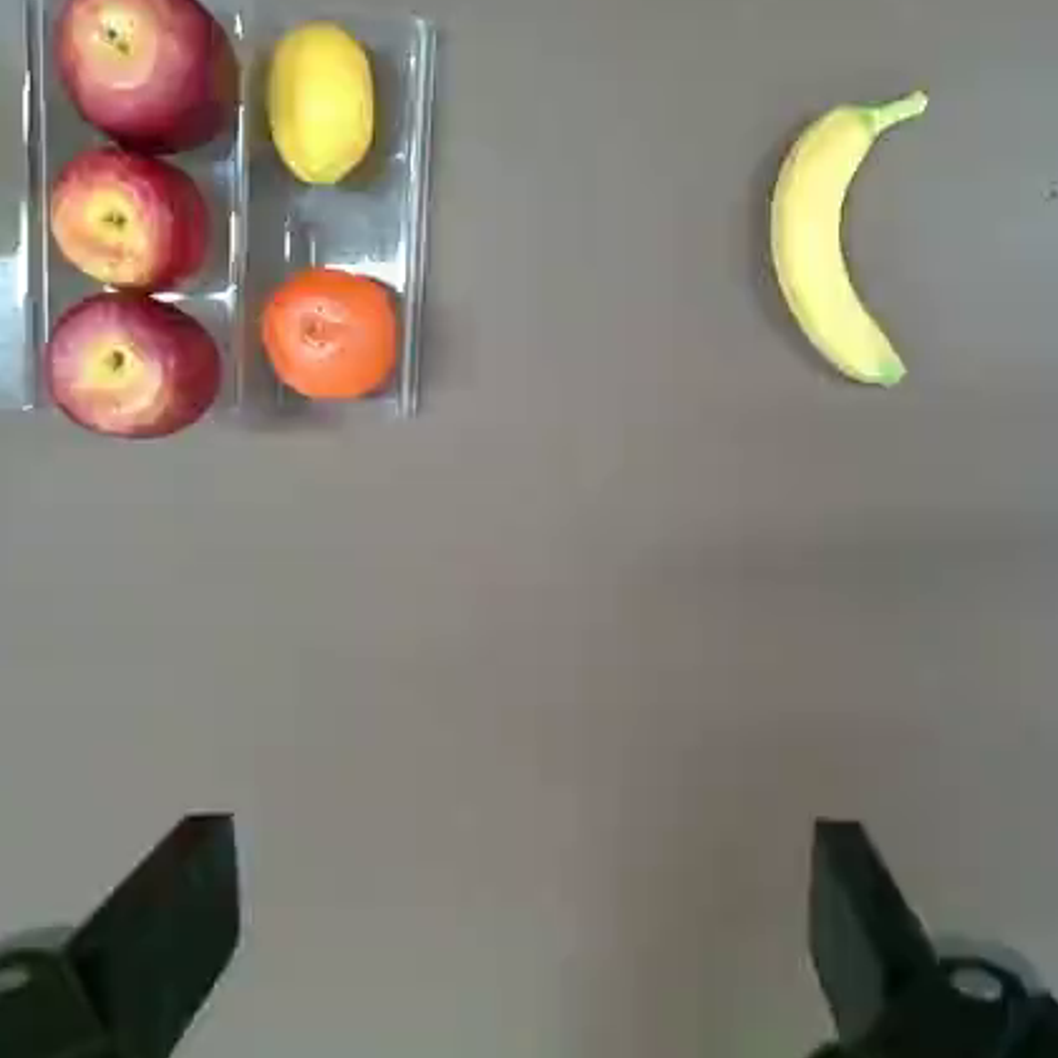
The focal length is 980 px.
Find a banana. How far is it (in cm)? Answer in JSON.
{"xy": [827, 238], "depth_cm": 57.7}
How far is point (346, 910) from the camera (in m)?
0.70
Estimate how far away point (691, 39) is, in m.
0.58
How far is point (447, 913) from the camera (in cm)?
69.6
